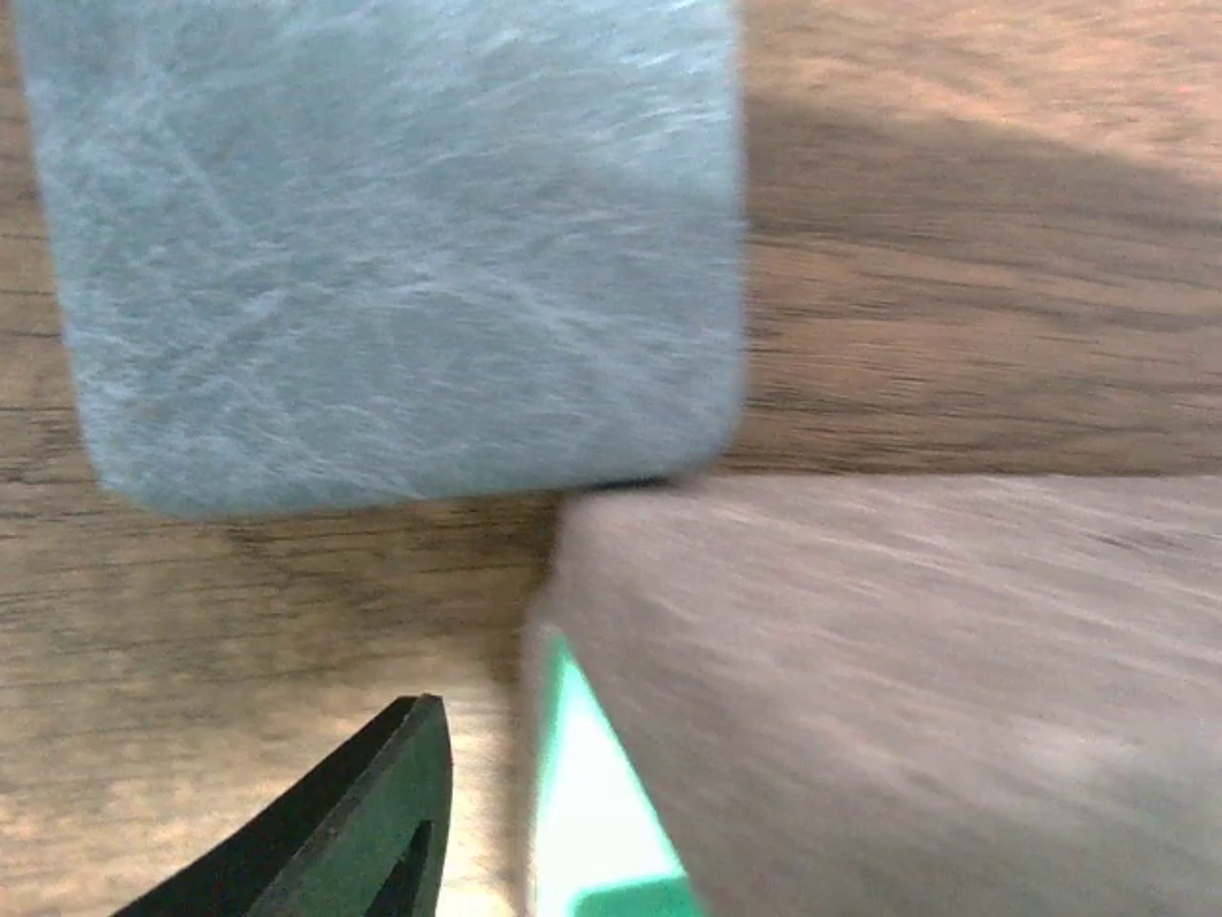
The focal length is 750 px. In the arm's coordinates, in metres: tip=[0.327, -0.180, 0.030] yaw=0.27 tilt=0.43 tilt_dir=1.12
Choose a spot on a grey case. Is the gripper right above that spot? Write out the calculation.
Grey case: pixel (388, 249)
Spot straight below the gripper: (583, 675)
Gap right in the picture ≈ -0.027 m
Gap up in the picture ≈ 0.057 m
Picture right, in the arm's axes = (cos(yaw), sin(yaw)) = (cos(0.27), sin(0.27)) = (0.964, 0.267)
Picture up, in the arm's axes = (-sin(yaw), cos(yaw)) = (-0.267, 0.964)
Move = gap right × picture right + gap up × picture up = -0.027 × (0.964, 0.267) + 0.057 × (-0.267, 0.964) = (-0.041, 0.048) m
New position = tip + move = (0.327, -0.180) + (-0.041, 0.048) = (0.286, -0.132) m
Distance to move = √((-0.041)² + 0.048²) = 0.063 m
Lined up (within 0.02 m)? 0.063 ≥ 0.02, so no
